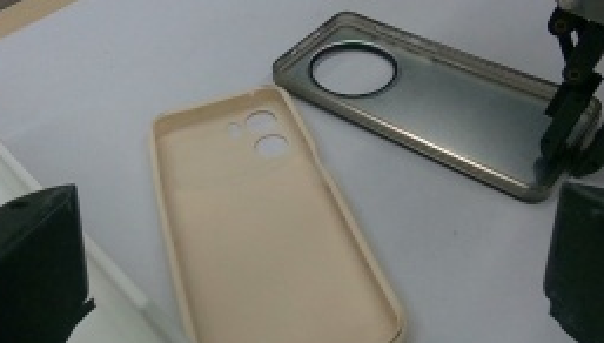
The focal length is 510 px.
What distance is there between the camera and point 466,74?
0.308 m

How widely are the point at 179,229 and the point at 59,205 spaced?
15.9 centimetres

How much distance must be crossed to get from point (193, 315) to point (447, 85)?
193mm

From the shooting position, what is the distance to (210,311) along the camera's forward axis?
20.9cm

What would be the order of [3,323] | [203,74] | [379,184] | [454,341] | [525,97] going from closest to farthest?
[3,323] → [454,341] → [379,184] → [525,97] → [203,74]

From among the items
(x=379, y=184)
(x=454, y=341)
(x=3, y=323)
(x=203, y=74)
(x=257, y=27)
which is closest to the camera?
(x=3, y=323)

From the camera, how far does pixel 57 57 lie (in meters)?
0.356

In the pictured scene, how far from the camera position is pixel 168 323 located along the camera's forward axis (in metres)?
0.106

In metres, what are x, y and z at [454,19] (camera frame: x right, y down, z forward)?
(0.103, -0.103, 0.350)

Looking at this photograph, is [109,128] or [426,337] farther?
[109,128]

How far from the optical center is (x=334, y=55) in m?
0.332

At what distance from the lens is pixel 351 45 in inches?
13.21

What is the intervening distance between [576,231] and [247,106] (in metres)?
0.232

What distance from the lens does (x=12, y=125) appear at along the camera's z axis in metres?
0.305

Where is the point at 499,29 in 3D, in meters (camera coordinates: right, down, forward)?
(0.128, -0.093, 0.338)

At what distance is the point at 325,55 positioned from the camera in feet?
1.090

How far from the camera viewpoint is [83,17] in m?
0.393

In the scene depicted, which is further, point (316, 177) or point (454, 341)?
point (316, 177)

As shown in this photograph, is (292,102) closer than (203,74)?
Yes

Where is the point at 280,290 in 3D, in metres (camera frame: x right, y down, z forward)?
(-0.009, 0.050, 0.214)

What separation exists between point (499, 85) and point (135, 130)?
21.2cm

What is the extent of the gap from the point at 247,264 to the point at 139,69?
0.588 ft
